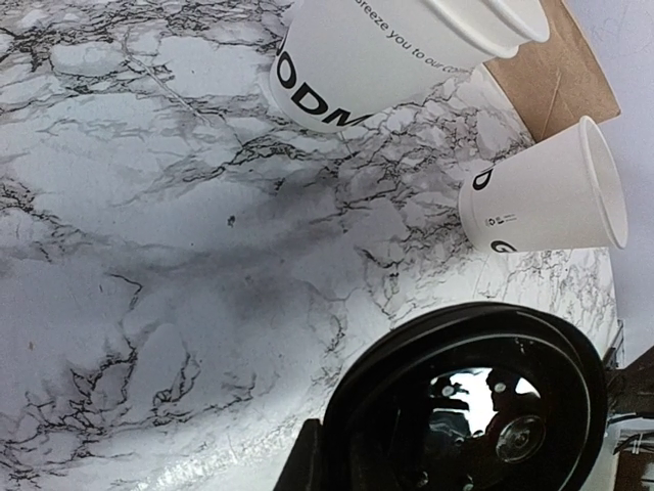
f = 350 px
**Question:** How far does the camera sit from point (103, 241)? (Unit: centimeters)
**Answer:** 12.2

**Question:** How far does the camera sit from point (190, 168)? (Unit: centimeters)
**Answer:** 14.7

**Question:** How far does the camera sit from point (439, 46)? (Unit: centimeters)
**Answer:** 10.3

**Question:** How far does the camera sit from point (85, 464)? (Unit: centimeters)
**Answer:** 10.0

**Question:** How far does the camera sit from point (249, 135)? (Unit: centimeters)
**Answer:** 16.5

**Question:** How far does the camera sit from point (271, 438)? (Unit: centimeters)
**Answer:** 14.7

